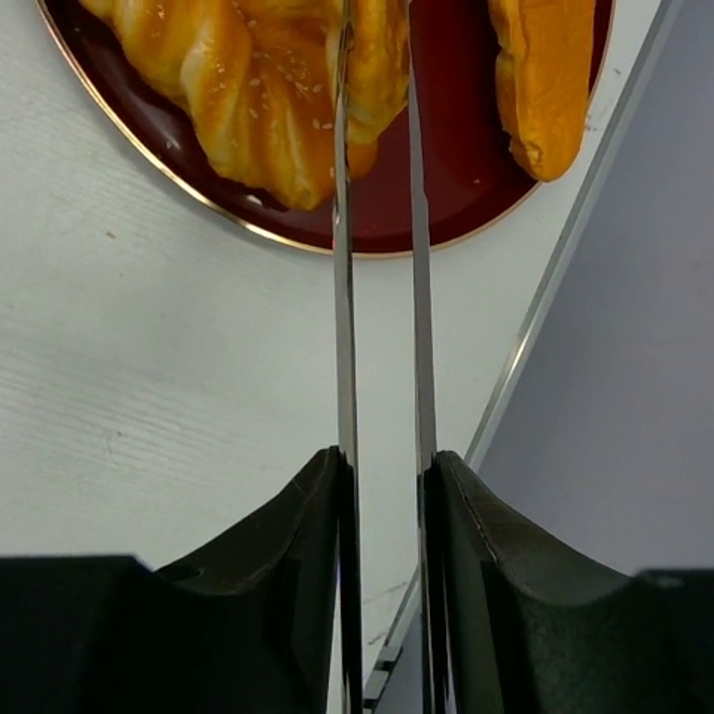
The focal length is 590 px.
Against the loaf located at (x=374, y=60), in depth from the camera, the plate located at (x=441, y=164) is farther.
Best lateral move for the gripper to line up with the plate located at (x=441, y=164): right.
